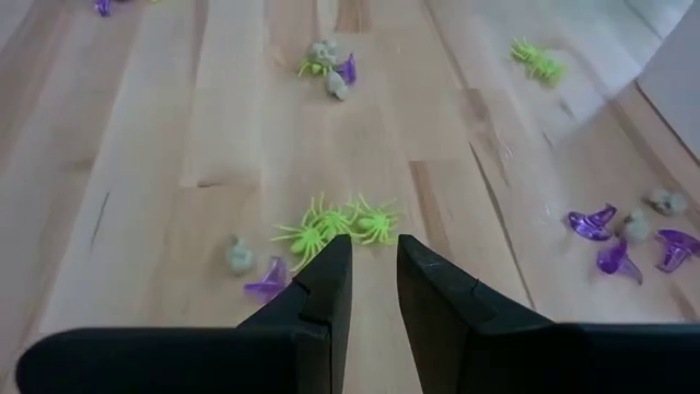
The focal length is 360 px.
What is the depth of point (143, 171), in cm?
19.2
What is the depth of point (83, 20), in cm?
25.5
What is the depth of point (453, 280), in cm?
7.6
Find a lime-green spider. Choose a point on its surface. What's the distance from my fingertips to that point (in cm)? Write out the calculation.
Where the fingertips would meet: at (382, 255), depth ≈ 10.9 cm
Lime-green spider: at (377, 220), depth ≈ 18.8 cm
Forward = object depth - fingertip depth = 18.8 - 10.9 = 7.9 cm
Right of the fingertips ≈ 0.5 cm
Down from the fingertips ≈ -0.5 cm
Distance = sqrt(forward^2 + right^2 + down^2) = sqrt(7.9^2 + 0.5^2 + (-0.5)^2) = 7.9 cm
